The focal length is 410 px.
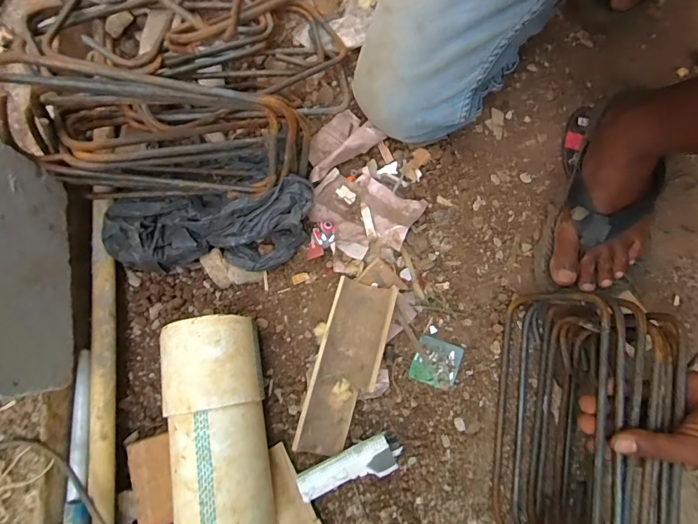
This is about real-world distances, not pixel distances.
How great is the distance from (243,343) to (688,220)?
21.50 inches

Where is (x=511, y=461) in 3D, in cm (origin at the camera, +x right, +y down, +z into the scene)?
(17.6, 21.6, 44.0)

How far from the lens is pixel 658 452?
1.073ft

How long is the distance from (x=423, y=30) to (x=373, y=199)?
183 mm

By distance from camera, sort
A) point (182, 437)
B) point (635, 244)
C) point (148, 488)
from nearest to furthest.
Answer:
point (182, 437)
point (148, 488)
point (635, 244)

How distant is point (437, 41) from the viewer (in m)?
0.373

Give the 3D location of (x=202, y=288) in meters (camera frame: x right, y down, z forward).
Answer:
(-0.174, 0.031, 0.483)

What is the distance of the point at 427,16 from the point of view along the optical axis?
0.364 m

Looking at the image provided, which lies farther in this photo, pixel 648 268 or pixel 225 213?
pixel 648 268

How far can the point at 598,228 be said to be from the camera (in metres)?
0.446

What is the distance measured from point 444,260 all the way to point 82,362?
404 millimetres

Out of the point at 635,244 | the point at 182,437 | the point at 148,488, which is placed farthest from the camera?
the point at 635,244

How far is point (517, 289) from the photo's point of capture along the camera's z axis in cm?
48.0

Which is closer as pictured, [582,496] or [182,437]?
[182,437]

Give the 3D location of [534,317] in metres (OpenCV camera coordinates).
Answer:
(0.218, 0.066, 0.479)

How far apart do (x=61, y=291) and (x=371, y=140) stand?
1.157ft

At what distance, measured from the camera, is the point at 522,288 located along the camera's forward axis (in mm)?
480

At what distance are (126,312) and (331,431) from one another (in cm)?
26.9

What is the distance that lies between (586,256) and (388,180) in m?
0.242

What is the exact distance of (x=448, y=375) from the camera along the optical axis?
45.7cm

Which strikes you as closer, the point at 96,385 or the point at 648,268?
the point at 96,385

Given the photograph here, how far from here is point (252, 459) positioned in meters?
0.372

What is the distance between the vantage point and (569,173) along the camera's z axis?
0.504 m
